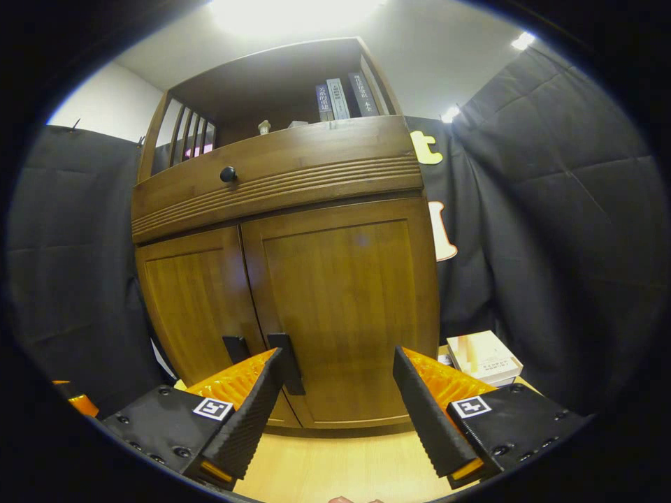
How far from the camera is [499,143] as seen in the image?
0.652m

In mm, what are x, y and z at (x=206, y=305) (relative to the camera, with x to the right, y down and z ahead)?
(-218, 102, 322)

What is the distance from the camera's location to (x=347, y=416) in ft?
1.086

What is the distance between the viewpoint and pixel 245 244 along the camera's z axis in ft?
1.004

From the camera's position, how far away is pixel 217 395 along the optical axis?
0.076m

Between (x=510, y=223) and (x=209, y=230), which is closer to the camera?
(x=209, y=230)

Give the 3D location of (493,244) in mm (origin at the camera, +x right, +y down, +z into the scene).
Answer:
(700, -38, 816)

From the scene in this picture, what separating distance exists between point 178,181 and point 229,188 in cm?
12.4

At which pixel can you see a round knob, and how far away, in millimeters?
(228,174), 289 millimeters

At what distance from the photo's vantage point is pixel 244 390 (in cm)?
8.6

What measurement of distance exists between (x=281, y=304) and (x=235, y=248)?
11.6 cm

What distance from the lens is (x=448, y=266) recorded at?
2.967 feet

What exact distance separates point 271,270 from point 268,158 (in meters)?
0.188

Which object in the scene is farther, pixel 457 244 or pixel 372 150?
pixel 457 244

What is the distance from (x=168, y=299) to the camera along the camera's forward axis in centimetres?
33.0

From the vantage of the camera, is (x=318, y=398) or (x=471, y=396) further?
(x=318, y=398)

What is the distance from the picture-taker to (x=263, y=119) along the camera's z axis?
681 millimetres

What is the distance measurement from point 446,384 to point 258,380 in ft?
0.324
